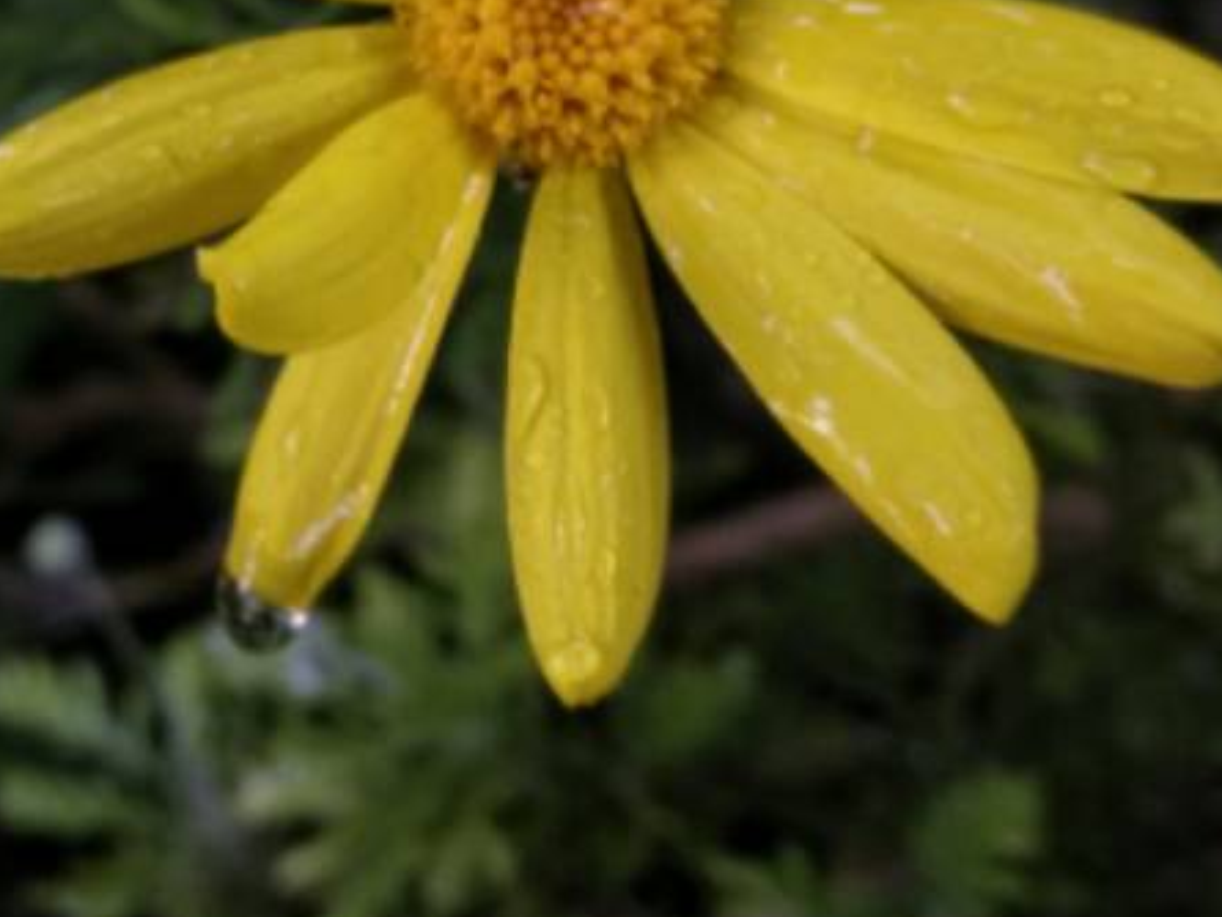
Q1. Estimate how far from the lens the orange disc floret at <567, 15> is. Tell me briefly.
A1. Estimated at 5.6 inches.

